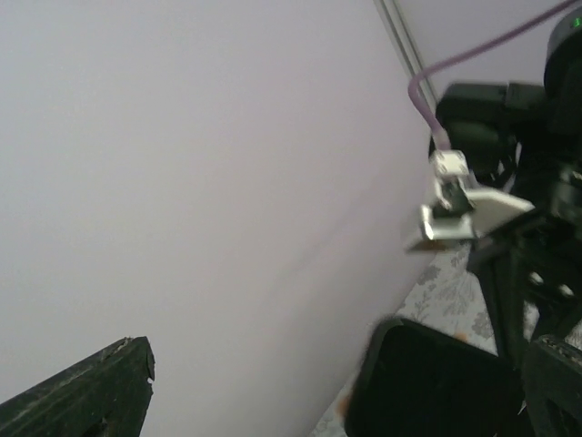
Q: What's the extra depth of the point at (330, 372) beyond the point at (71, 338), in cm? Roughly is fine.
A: 20
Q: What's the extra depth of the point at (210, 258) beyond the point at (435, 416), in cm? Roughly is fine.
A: 33
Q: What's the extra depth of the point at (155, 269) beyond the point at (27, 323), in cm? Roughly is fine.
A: 7
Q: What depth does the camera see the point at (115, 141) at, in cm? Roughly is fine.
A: 48
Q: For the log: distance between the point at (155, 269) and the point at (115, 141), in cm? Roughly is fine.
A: 16
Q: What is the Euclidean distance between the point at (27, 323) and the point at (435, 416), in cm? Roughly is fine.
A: 41
